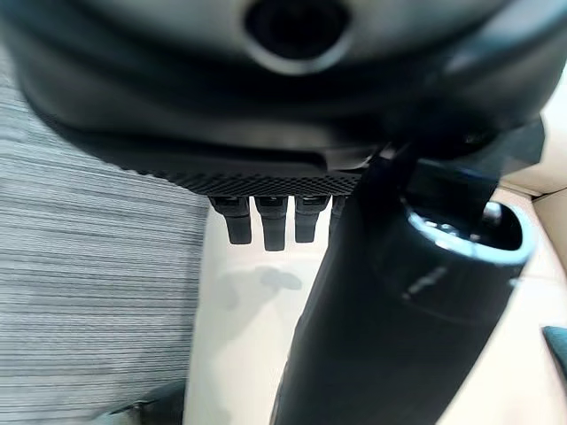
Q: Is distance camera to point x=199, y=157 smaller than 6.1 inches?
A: yes
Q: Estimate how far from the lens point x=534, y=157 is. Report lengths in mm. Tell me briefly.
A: In camera coordinates, point x=534, y=157 has a depth of 81 millimeters.
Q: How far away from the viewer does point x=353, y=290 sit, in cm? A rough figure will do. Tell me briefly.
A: Seen from the camera, point x=353, y=290 lies at a depth of 6 centimeters.
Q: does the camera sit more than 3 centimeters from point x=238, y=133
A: yes
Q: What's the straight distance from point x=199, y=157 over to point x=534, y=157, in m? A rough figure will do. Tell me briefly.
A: The distance separating point x=199, y=157 and point x=534, y=157 is roughly 0.10 meters.
